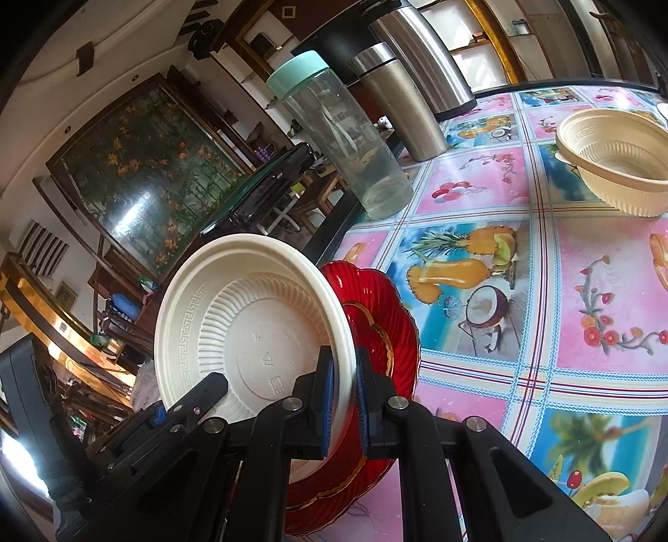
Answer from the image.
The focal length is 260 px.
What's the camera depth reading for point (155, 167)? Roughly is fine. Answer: It's roughly 2.2 meters from the lens.
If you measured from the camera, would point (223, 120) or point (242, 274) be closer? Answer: point (242, 274)
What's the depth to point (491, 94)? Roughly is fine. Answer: It's 0.4 meters away.
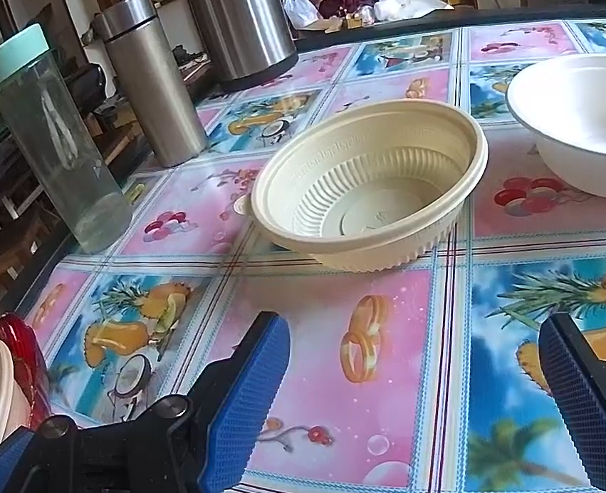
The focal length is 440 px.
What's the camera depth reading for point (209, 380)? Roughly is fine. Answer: It's roughly 0.1 meters from the lens.
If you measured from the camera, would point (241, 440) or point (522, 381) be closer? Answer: point (241, 440)
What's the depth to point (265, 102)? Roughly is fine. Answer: It's 0.5 meters away.
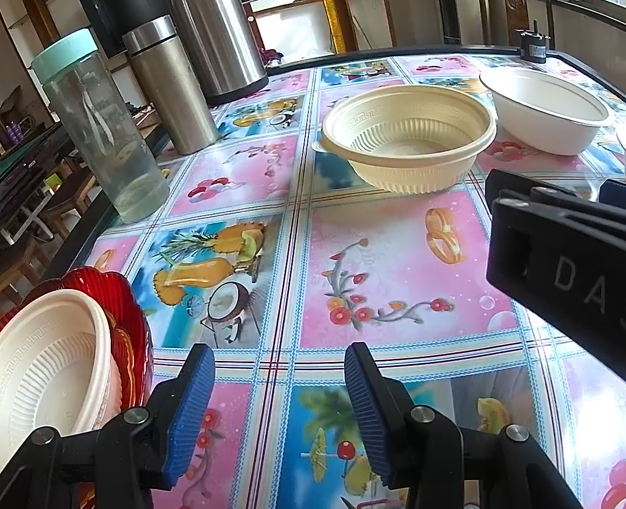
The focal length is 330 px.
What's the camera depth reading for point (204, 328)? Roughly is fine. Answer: It's roughly 0.2 meters from the lens.
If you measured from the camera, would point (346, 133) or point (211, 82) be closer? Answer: point (346, 133)
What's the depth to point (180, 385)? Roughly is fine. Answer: It's 0.1 meters away.
